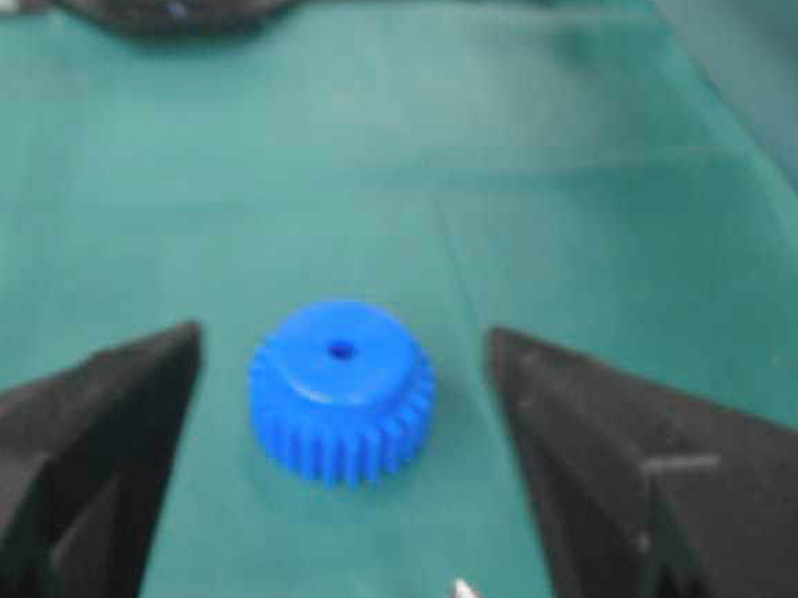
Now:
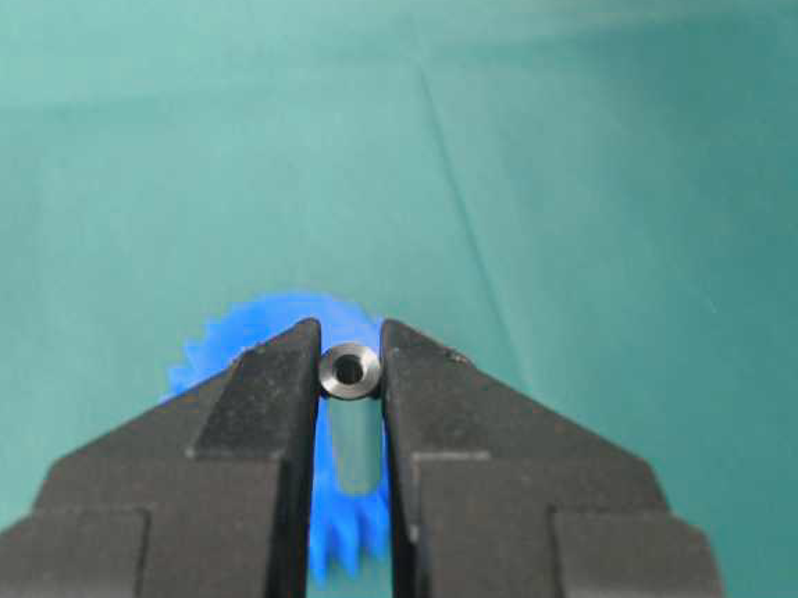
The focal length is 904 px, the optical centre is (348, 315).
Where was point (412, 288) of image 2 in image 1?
[422, 321]
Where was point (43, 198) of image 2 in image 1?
[166, 256]
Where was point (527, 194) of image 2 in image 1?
[506, 267]
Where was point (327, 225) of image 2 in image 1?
[364, 281]
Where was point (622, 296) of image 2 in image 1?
[570, 332]
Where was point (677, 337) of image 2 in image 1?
[609, 358]
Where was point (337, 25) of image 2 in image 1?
[374, 159]
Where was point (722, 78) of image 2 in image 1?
[649, 202]
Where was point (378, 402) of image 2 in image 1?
moved
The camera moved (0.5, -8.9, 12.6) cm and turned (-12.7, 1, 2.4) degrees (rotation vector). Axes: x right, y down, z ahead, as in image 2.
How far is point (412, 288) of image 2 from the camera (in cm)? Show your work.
Same point in image 1: (422, 321)
Lens distortion: small
Without the rotation = (422, 321) rotated by (12.7, -1, -2.4) degrees = (404, 115)
Disparity in y = 115 − 288 = -173 px
Pixels from centre = 115 − 315 = -200 px
Depth = (focal length × move down − pixels from centre × move ahead) ÷ disparity = (904 × (-8.9) − (-200) × 12.6) ÷ (-173) = (-8045.6 − (-2520)) ÷ (-173) = -5525.6 ÷ (-173) = 31.9 cm
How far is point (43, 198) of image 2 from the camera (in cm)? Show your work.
Same point in image 1: (166, 256)
Lens distortion: small
Without the rotation = (166, 256) rotated by (12.7, -1, -2.4) degrees = (135, 56)
Disparity in y = 56 − 198 = -142 px
Pixels from centre = 56 − 315 = -259 px
Depth = (focal length × move down − pixels from centre × move ahead) ÷ disparity = (904 × (-8.9) − (-259) × 12.6) ÷ (-142) = (-8045.6 − (-3263.4)) ÷ (-142) = -4782.2 ÷ (-142) = 33.7 cm
